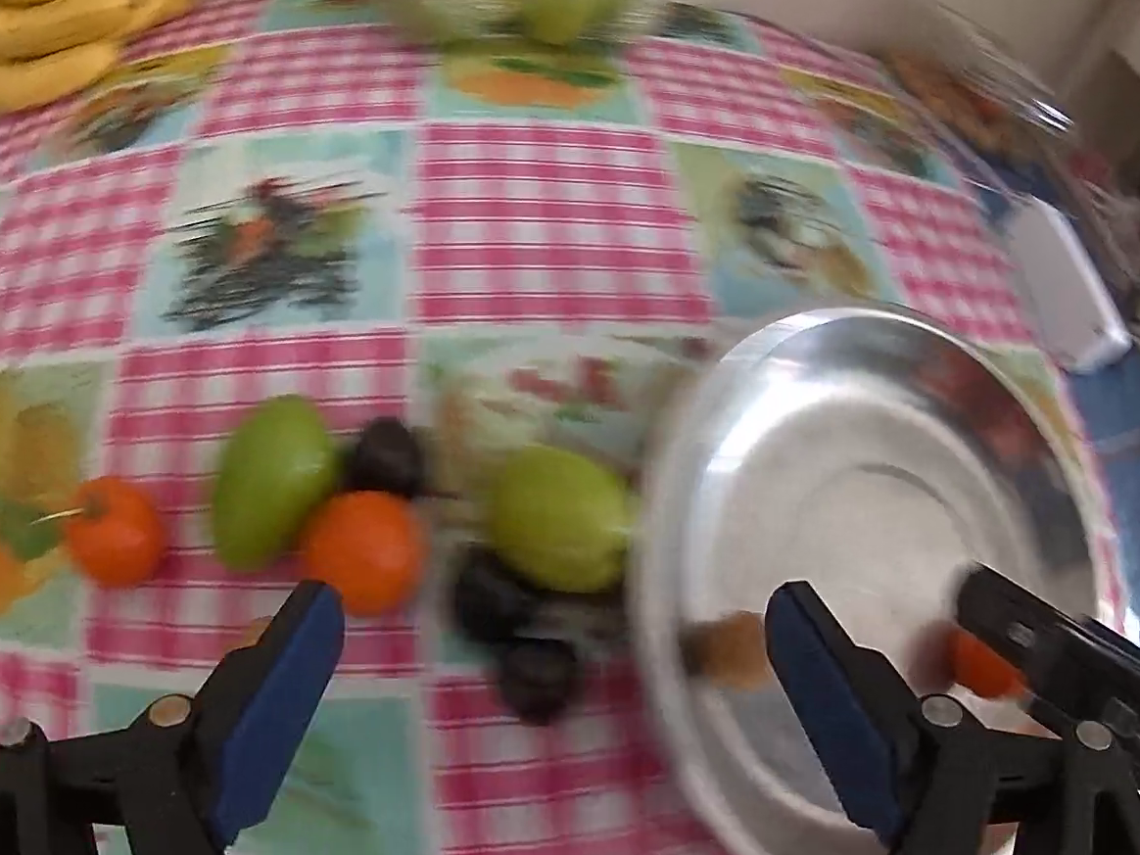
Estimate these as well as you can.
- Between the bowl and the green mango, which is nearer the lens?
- the green mango
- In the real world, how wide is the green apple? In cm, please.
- 4.2 cm
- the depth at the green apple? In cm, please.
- 16.2 cm
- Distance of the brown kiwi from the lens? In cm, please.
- 17.1 cm
